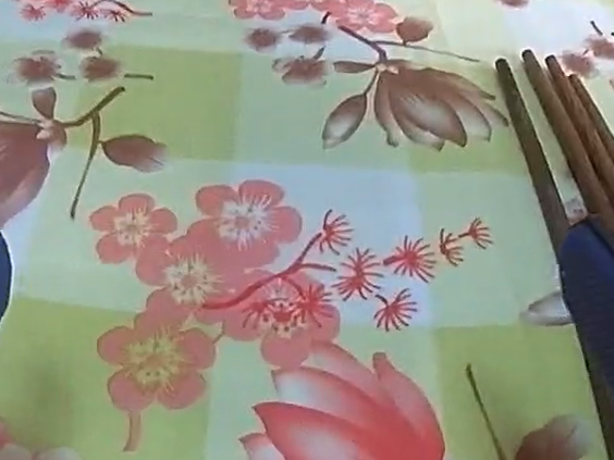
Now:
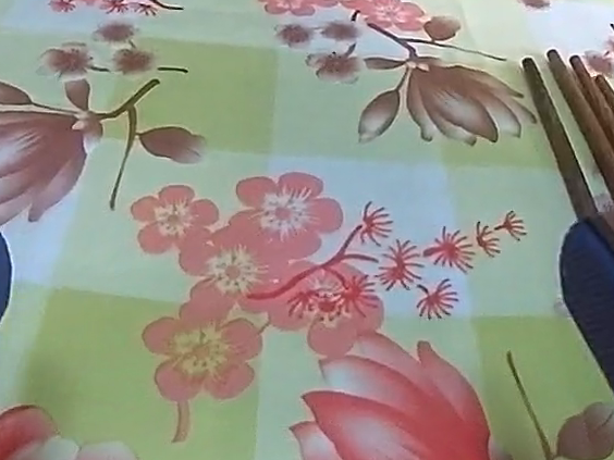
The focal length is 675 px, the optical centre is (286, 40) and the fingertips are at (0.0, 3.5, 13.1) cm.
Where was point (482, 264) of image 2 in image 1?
[444, 273]
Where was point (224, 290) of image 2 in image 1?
[180, 300]
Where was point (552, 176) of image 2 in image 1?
[521, 181]
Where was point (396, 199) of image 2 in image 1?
[358, 206]
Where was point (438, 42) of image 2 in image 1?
[409, 44]
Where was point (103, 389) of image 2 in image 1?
[58, 398]
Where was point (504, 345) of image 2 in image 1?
[464, 356]
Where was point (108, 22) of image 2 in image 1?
[77, 29]
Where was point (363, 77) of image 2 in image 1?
[330, 81]
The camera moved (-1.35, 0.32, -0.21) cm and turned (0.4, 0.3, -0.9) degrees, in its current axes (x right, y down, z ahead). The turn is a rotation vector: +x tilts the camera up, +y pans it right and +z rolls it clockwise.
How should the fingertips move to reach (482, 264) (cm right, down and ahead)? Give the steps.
Match in image 1: (444, 273)
Lens distortion: too large to triangulate
Estimated depth ≈ 17.9 cm
Right of the camera ≈ 5.6 cm
Down from the camera ≈ 6.4 cm
Offset = (right, down, depth) - fingertips = (5.6, 6.4, 17.9) - (0.0, 3.5, 13.1) = (5.6, 2.9, 4.8) cm
Between the fingers? no
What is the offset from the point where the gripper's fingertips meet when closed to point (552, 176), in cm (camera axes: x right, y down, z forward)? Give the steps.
Match in image 1: (521, 181)
Lens distortion: too large to triangulate
Estimated depth ≈ 20.9 cm
Right of the camera ≈ 8.9 cm
Down from the camera ≈ 4.6 cm
Offset = (right, down, depth) - fingertips = (8.9, 4.6, 20.9) - (0.0, 3.5, 13.1) = (8.9, 1.1, 7.8) cm
Between the fingers? no
